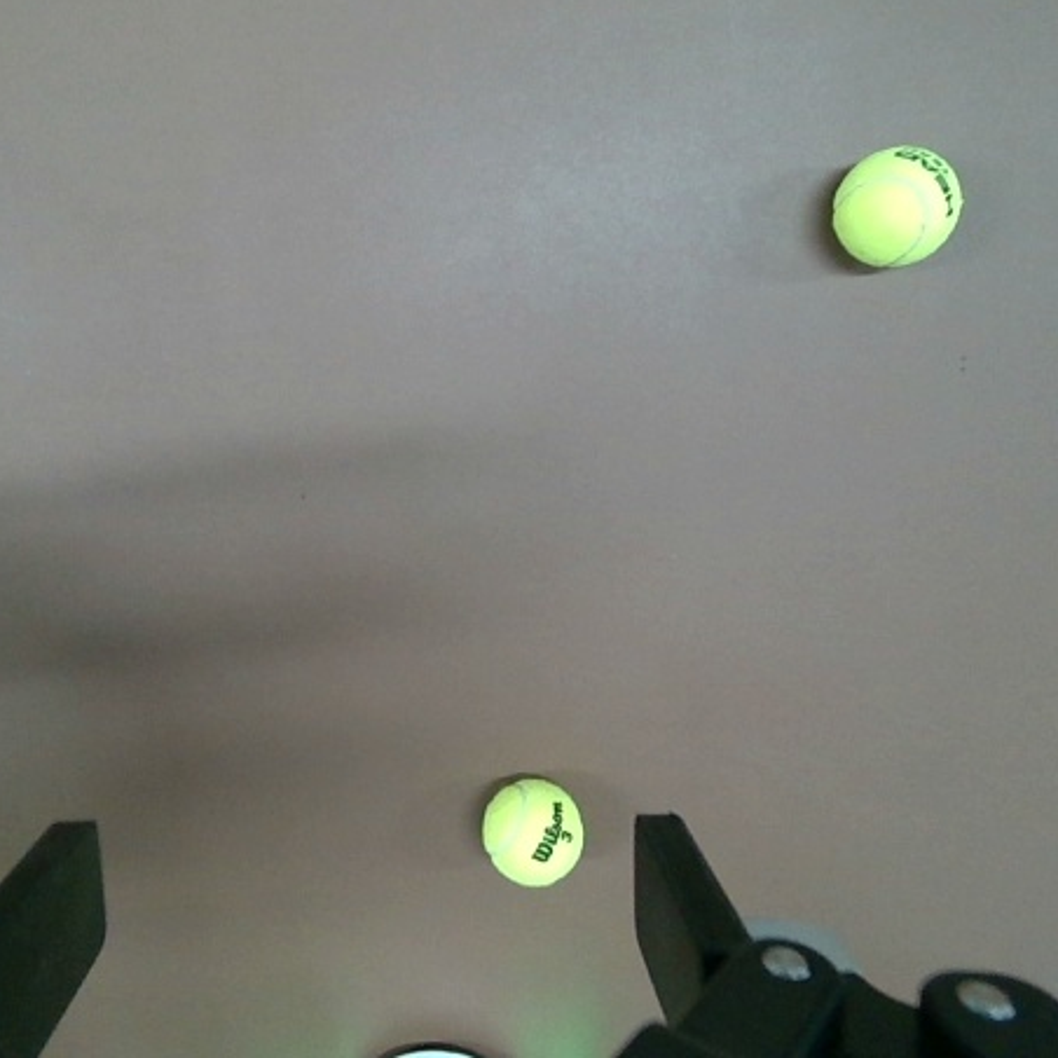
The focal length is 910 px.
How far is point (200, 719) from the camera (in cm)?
64.4
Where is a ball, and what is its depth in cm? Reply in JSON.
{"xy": [900, 202], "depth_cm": 50.1}
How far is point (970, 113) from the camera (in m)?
0.54
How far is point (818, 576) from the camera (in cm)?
60.6
